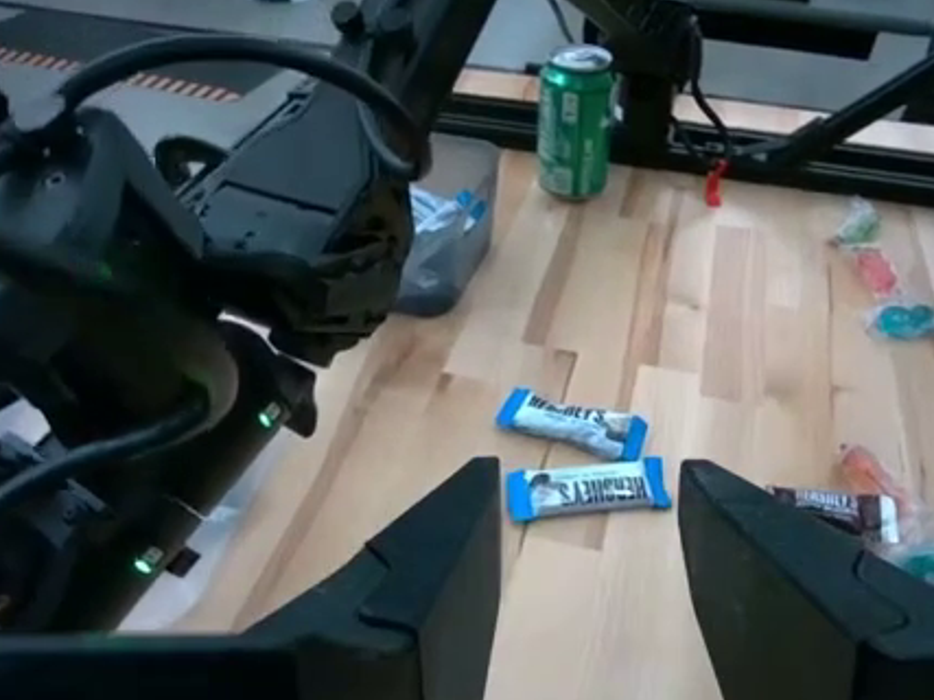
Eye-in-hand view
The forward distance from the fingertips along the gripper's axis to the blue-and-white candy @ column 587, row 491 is 26.5 cm.
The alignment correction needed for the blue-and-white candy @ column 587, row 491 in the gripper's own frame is 2.2 cm to the right and 15.3 cm down.
